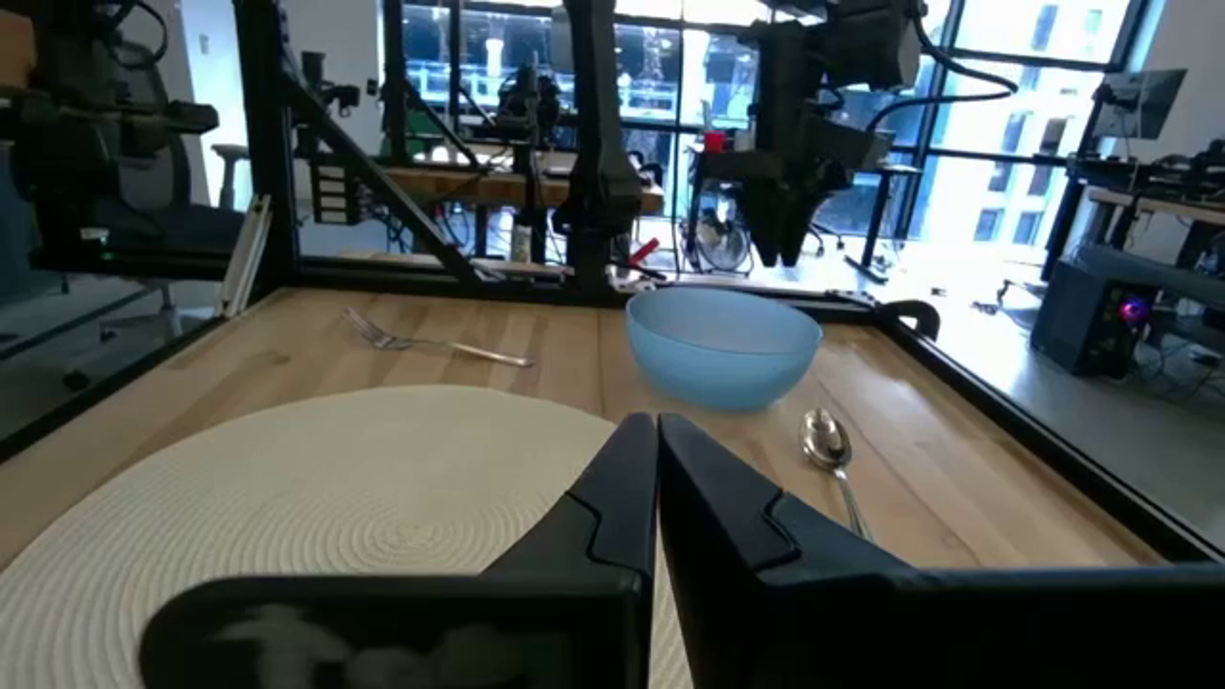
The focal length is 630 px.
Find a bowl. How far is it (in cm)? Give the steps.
Position in the image: (737, 356)
Opposite edges: (631, 342), (812, 357)
Size in the image = sqrt((812 - 631)^2 + (357 - 342)^2) = 182 px
Physical size: about 14.7 cm
Depth = focal length * physical size / size in the image = 630 * 14.7 / 182 = 50.9 cm
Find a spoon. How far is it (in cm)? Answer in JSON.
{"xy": [824, 433], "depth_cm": 46.9}
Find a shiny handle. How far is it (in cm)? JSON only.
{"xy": [839, 475], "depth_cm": 44.4}
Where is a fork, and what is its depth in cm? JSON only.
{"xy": [379, 337], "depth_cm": 60.9}
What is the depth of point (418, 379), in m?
0.532
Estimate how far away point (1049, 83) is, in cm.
407.7
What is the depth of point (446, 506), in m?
0.375
